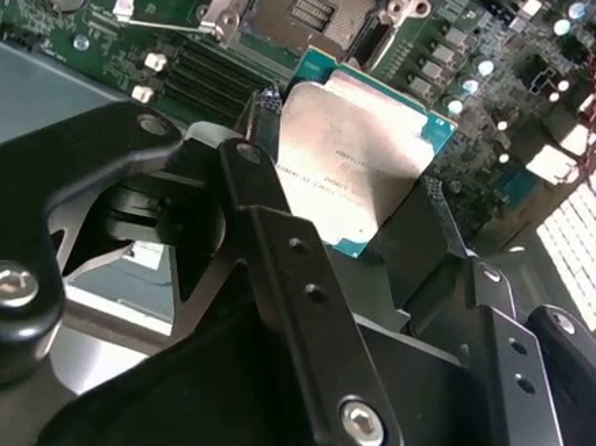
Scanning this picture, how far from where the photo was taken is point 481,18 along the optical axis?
0.873 feet

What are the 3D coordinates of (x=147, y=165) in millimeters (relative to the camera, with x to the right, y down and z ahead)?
(-28, -11, 99)

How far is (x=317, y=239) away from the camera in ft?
0.31

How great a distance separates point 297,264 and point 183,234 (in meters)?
0.04

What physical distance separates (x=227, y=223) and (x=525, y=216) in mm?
256

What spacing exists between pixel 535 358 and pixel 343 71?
8.3cm

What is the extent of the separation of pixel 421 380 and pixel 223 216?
4.6 centimetres

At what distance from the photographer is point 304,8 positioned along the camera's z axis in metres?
0.27

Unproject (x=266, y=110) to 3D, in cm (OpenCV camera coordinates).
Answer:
(-0.8, -2.9, 13.8)

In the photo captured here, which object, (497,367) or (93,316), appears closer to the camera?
(497,367)

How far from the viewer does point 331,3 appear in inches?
10.33

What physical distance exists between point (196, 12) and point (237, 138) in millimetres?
179

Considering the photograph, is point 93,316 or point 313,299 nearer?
point 313,299

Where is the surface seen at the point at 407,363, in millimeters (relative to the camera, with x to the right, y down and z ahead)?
(18, 23, 90)

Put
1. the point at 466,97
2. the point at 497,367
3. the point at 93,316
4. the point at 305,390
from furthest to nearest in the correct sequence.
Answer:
the point at 466,97 > the point at 93,316 > the point at 497,367 > the point at 305,390

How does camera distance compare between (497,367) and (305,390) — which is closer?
(305,390)

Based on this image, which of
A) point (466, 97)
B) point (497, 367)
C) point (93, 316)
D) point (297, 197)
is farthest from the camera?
point (466, 97)

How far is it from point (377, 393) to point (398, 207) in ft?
0.31

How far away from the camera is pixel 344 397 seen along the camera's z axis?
67 millimetres

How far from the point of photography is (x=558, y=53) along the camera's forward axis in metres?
0.28

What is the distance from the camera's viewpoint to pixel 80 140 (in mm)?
92

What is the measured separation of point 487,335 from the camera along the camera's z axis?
97 millimetres

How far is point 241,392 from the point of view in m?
0.07
